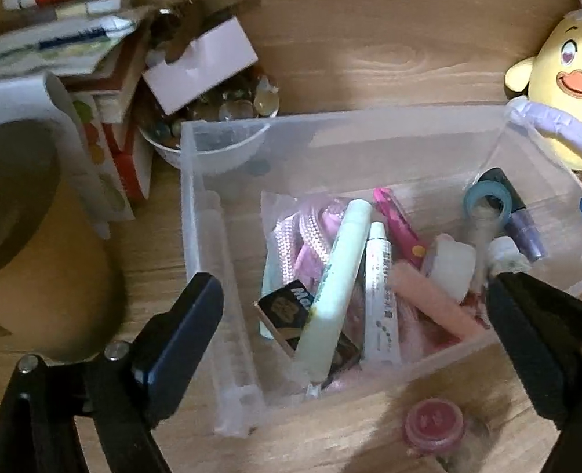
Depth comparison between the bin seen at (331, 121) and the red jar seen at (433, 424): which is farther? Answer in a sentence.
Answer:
I think the bin.
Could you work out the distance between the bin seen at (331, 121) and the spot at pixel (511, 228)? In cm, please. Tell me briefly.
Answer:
Roughly 16.4 cm in a straight line.
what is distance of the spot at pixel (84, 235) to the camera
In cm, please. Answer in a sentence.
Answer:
It's 15.9 cm away.
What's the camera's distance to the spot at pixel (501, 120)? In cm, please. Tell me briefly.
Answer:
Estimated at 24.5 cm.
